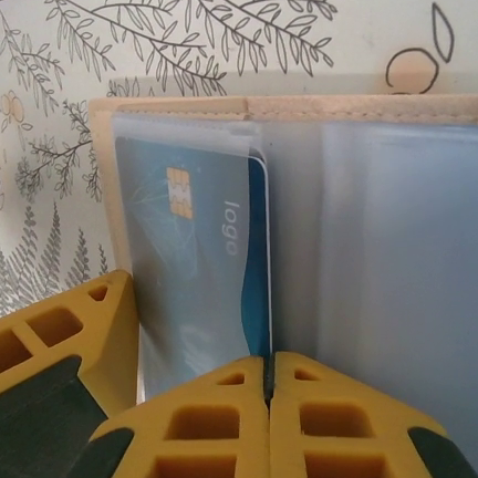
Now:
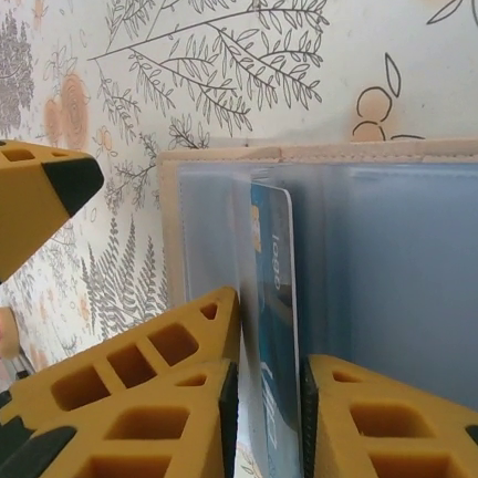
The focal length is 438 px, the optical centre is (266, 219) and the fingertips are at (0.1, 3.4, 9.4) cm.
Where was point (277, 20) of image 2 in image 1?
out of view
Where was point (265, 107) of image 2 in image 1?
[247, 72]
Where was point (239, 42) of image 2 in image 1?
out of view
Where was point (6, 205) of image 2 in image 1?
out of view
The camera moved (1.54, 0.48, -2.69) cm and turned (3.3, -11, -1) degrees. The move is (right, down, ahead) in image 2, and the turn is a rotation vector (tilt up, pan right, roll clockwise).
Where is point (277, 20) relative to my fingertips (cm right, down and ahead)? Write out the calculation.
Match in image 1: out of view, so can't triangulate
Depth by eye ≈ 11.5 cm
Right of the camera = (x − centre x) × depth / focal length = (277 − 266) × 11.5 / 438 = 0.3 cm
Down from the camera = (y − centre y) × depth / focal length = (20 − 219) × 11.5 / 438 = -5.2 cm
From the fingertips = (right, down, depth) − fingertips = (0.3, -5.2, 11.5) − (0.1, 3.4, 9.4) = (0.2, -8.6, 2.1) cm
Between the fingers? no
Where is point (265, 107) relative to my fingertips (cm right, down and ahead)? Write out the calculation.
Match in image 1: (247, 72)
Lens distortion: small
With the camera's turn undone = (247, 72) rotated by (-3.3, 11, 1) degrees = (334, 99)
Disparity in x = 334 − 265 = 69 px
Pixels from centre = 334 − 266 = 68 px
Depth = (focal length × move right − pixels from centre × move ahead) / disparity = (438 × 1.54 − 68 × (-2.69)) / 69 = (674.52 − (-182.92)) / 69 = 857.44 / 69 = 12.4 cm
Right of the camera = (x − centre x) × depth / focal length = (265 − 266) × 12.4 / 438 = 0.0 cm
Down from the camera = (y − centre y) × depth / focal length = (107 − 219) × 12.4 / 438 = -3.2 cm
From the fingertips = (right, down, depth) − fingertips = (0.0, -3.2, 12.4) − (0.1, 3.4, 9.4) = (-0.1, -6.6, 3.0) cm
Between the fingers? no
